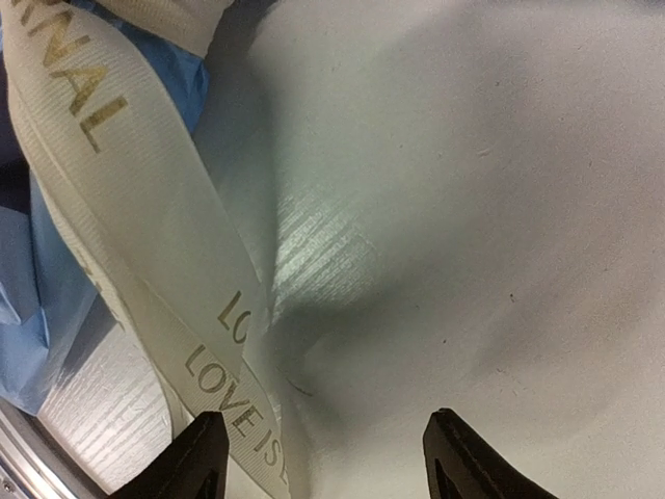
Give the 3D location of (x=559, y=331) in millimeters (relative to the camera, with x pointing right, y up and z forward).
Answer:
(78, -27, 99)

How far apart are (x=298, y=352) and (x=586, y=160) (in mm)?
111

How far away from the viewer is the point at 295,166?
10.0cm

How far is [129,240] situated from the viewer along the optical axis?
63 millimetres

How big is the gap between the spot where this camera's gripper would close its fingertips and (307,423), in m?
0.025

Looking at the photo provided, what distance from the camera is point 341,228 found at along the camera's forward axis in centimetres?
10.2

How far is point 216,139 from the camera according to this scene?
10.1 cm

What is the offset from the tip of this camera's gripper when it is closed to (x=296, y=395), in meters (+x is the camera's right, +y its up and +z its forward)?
(-0.012, 0.002, 0.019)

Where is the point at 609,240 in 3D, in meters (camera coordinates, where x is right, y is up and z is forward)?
(0.093, 0.003, 0.092)

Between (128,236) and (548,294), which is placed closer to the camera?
(128,236)

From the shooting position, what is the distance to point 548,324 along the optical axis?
0.326 feet

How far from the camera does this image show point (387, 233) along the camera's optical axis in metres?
0.101

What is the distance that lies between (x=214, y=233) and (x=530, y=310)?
0.096 m

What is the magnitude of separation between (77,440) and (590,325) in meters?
0.234

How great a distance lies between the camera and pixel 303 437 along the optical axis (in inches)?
4.58

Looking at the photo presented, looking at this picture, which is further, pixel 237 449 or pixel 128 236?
pixel 237 449

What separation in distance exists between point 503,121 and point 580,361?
0.282 ft

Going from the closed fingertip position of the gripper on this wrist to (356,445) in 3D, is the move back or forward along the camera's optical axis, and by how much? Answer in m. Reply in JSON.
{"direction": "forward", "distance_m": 0.021}

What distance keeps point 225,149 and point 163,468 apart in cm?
8.7

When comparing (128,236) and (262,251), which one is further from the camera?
(262,251)

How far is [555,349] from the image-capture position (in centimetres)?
10.0

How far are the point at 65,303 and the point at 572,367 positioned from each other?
0.518 feet

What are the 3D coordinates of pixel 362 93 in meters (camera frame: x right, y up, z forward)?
(0.010, 0.044, 0.094)

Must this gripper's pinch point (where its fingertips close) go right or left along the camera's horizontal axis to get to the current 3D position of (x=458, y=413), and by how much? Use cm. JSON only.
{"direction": "right", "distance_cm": 4.3}

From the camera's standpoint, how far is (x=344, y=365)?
4.30 inches
